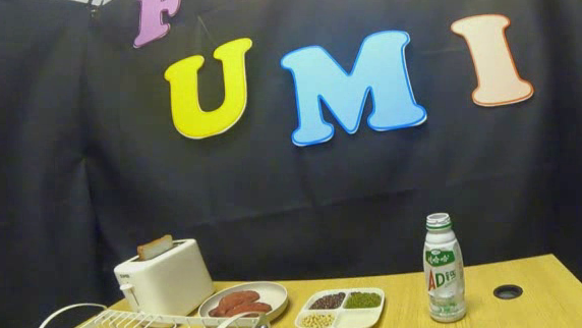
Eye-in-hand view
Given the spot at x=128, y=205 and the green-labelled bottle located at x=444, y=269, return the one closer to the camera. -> The green-labelled bottle located at x=444, y=269.
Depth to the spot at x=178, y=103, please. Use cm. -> ~99.2 cm.
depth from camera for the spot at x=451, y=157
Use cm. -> ~73.9 cm.
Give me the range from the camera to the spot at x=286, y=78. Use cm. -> ~87.8 cm.
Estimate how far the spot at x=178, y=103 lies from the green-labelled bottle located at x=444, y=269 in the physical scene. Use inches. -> ~35.5 in.
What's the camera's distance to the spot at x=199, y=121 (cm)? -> ~96.6 cm.
